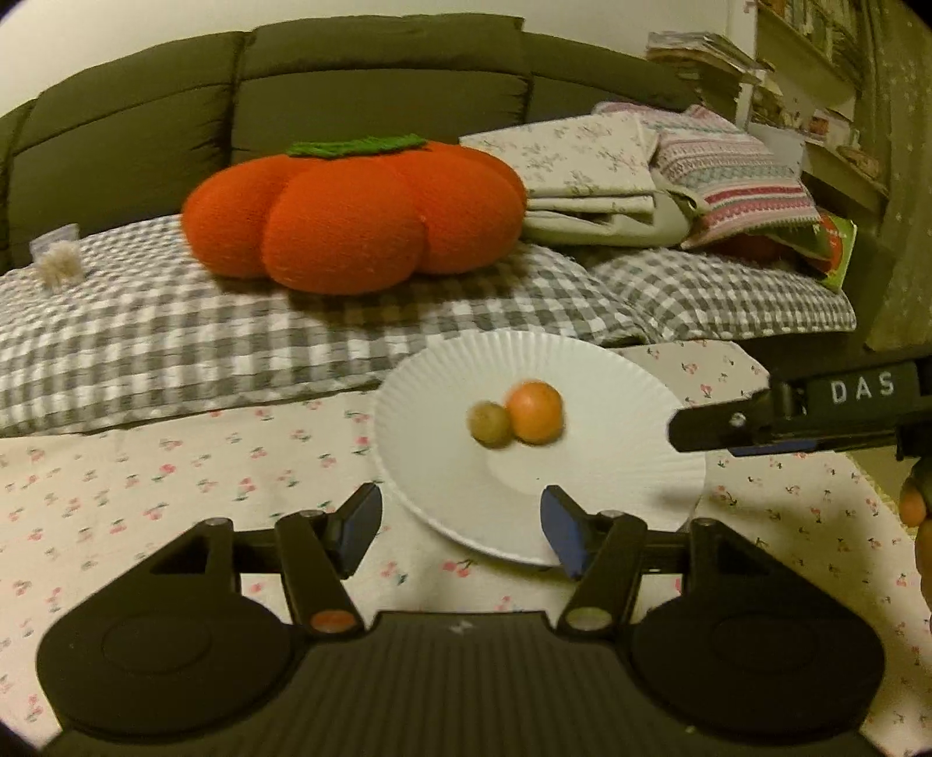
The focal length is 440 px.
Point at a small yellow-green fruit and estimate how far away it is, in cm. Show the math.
Location: (490, 424)
Edges: (485, 400), (493, 448)
Apparent size = √((493 - 485)² + (448 - 400)²) = 49 px
Actual size ≈ 3.2 cm
Distance from the camera = focal length · actual size / apparent size = 440 · 3.2 / 49 = 28.7 cm
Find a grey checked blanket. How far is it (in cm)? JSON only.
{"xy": [175, 326], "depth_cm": 29.9}
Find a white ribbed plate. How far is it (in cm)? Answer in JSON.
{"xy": [612, 495], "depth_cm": 24.9}
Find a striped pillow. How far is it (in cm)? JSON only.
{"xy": [670, 175], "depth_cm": 54.6}
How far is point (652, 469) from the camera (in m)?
0.26
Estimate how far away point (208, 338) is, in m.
0.30
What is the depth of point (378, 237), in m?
0.30
